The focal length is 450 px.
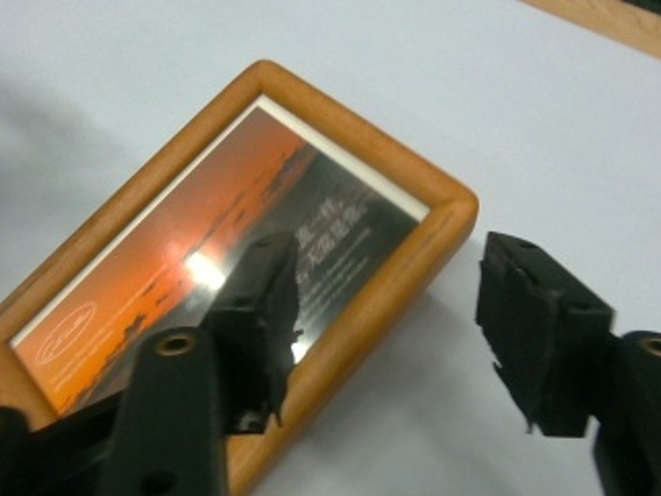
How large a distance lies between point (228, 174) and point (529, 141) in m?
0.174

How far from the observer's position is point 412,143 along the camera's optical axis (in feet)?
0.835

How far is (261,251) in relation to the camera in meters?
0.095

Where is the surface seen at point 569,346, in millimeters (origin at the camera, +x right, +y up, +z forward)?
(38, -16, 70)

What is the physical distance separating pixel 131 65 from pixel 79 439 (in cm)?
28.8

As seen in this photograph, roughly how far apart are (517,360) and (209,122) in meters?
0.157

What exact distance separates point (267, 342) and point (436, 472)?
12.4 centimetres

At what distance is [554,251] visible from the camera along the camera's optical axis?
21.4cm

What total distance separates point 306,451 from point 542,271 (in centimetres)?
12.5

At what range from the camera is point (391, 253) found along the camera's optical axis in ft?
0.516

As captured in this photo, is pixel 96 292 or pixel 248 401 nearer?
pixel 248 401

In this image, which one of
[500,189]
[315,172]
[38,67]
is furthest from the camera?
[38,67]

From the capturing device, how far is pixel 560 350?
7.1 centimetres

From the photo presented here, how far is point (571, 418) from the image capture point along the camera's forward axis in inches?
2.92

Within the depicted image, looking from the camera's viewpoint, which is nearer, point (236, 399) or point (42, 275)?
point (236, 399)

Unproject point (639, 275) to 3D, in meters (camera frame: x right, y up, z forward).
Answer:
(0.146, -0.013, 0.206)

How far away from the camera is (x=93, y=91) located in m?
0.281

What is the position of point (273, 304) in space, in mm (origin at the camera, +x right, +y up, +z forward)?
(-10, -10, 81)

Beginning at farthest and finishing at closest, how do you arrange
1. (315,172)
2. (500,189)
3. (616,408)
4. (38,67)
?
(38,67) → (500,189) → (315,172) → (616,408)

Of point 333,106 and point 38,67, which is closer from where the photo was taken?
point 333,106

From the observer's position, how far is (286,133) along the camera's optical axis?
7.31 inches

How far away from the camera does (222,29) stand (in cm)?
31.5

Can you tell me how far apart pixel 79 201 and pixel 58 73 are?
0.113 metres
